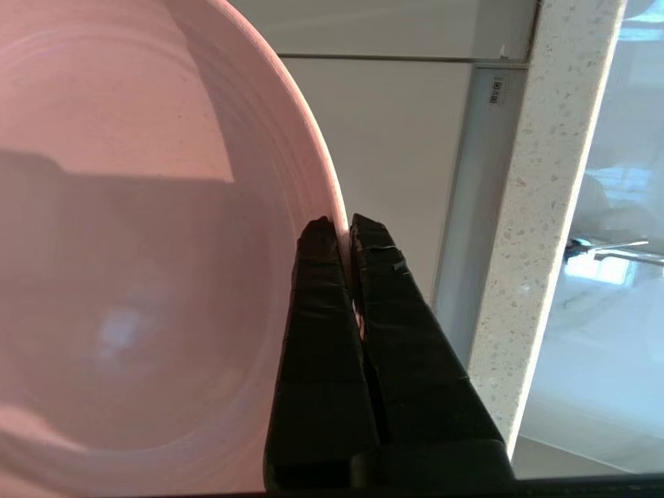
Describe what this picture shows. Black gripper fingers are at the rim of a round pink dish, with pale panels and a speckled countertop edge to the right.
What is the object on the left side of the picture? It is a round pink dish that looks like a bowl or plate.
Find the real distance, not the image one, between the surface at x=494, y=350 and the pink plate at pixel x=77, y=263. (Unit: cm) Roughly 24.3 centimetres
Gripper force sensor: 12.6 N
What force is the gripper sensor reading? The gripper force sensor reads 12.6 N.
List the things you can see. pink dish, black gripper fingers, speckled countertop edge, pale panels, shiny surface
